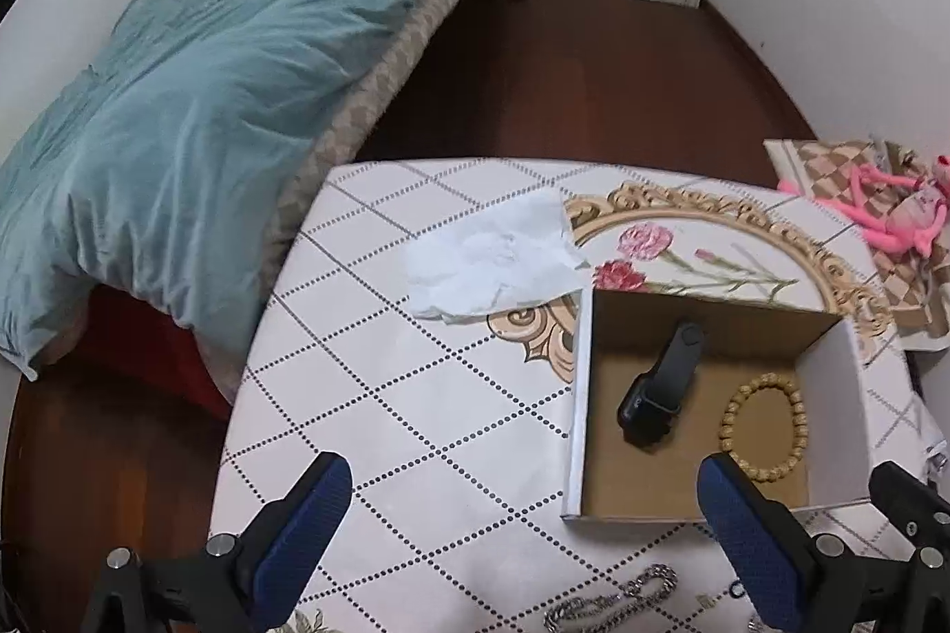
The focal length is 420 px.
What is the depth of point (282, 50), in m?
0.304
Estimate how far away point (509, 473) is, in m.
0.247
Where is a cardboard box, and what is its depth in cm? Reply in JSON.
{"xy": [616, 481], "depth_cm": 24.0}
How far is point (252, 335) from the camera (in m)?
0.303
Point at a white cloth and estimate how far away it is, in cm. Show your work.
Location: (513, 254)
Edges: (409, 296), (571, 233)
Apparent size = sqrt((571 - 409)^2 + (296 - 233)^2) = 174 px
Real size ≈ 13.1 cm
Distance from the camera = focal length * real size / apparent size = 420 * 13.1 / 174 = 31.6 cm
